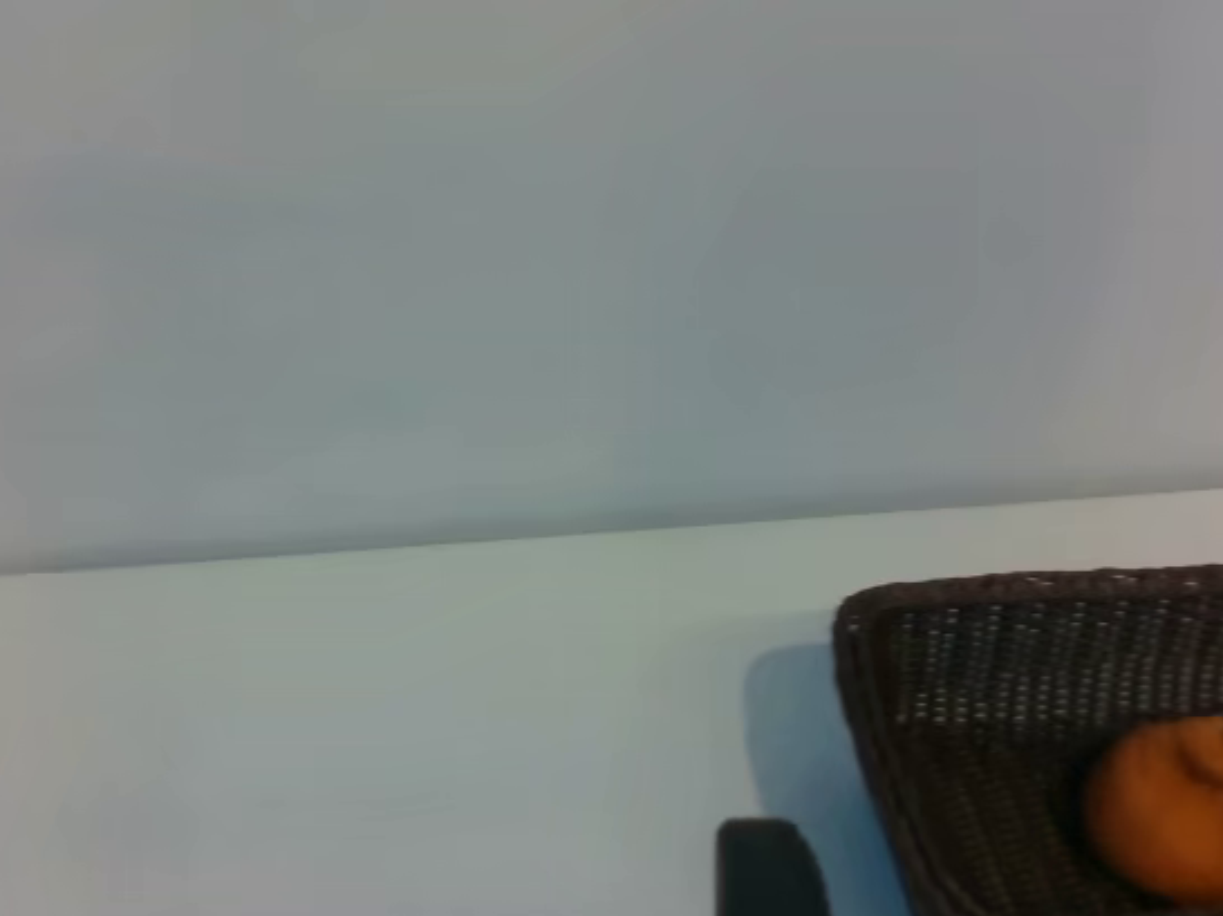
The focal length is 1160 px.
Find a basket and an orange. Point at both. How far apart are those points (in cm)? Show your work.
Basket: pixel (1022, 599), depth ~ 62.6 cm
Orange: pixel (1170, 811), depth ~ 54.9 cm
Gap across the image ~ 10.1 cm
Depth gap = 62.6 - 54.9 = 7.7 cm
Total distance = sqrt(gap across the image**2 + depth gap**2) = sqrt(10.1**2 + 7.7**2) = 12.7 cm
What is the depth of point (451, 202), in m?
0.663
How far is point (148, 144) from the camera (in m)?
0.624
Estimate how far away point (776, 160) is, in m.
0.669
